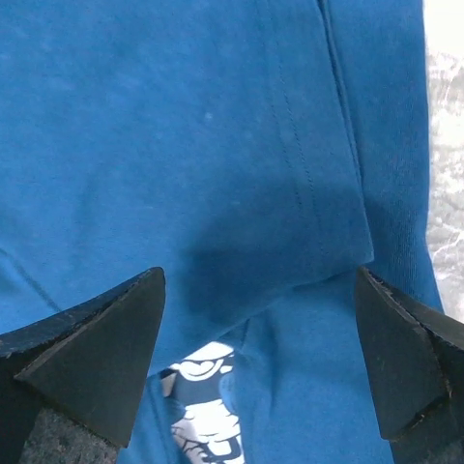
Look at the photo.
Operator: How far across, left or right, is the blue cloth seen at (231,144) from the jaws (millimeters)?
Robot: left by 11 millimeters
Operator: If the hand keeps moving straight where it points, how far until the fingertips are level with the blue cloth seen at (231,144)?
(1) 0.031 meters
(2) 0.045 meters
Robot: (2) 0.045 meters
